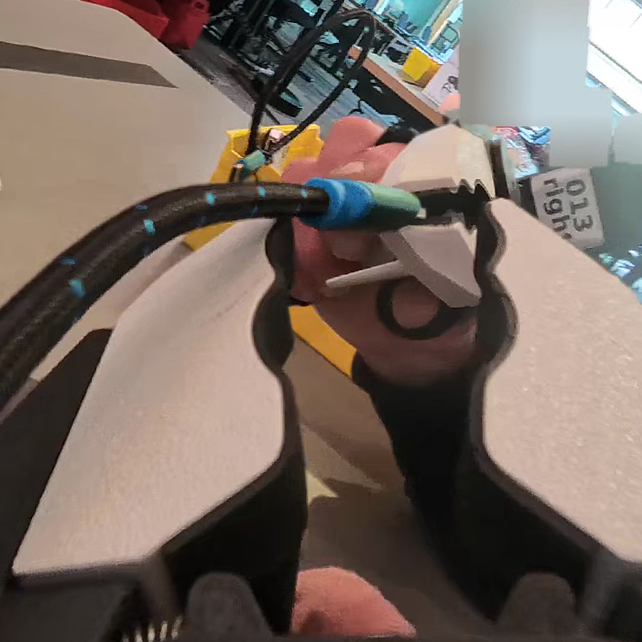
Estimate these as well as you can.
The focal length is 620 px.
**Tell me the distance from the camera to the surface at (163,366). Report lengths in cm.**
about 8.9 centimetres

**Work out how far the surface at (588,588) is from the camera's viewpoint. Report lengths in cm.**
about 6.3 centimetres

**In the actual world, the surface at (163,366) is how far from the surface at (590,299), in cm?**
about 6.4 centimetres

**distance camera the surface at (590,299)
Report lengths in cm.**
about 9.3 centimetres

**Camera-to-surface at (178,320) range, in cm?**
about 9.7 centimetres

**Given the surface at (302,321) and the surface at (408,227), return the one farther from the camera.**
the surface at (302,321)

**How far is the surface at (389,200) from me, looking through this camera, in cm?**
about 14.6 centimetres

